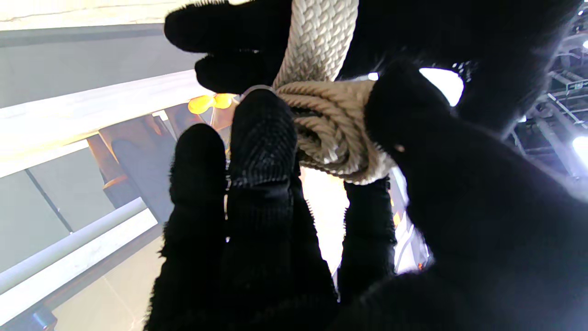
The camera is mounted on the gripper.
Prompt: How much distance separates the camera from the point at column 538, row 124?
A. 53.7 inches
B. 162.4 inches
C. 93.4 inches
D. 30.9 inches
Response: B. 162.4 inches

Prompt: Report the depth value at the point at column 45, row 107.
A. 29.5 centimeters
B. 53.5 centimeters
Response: A. 29.5 centimeters

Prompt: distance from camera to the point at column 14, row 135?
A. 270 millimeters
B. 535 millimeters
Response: A. 270 millimeters

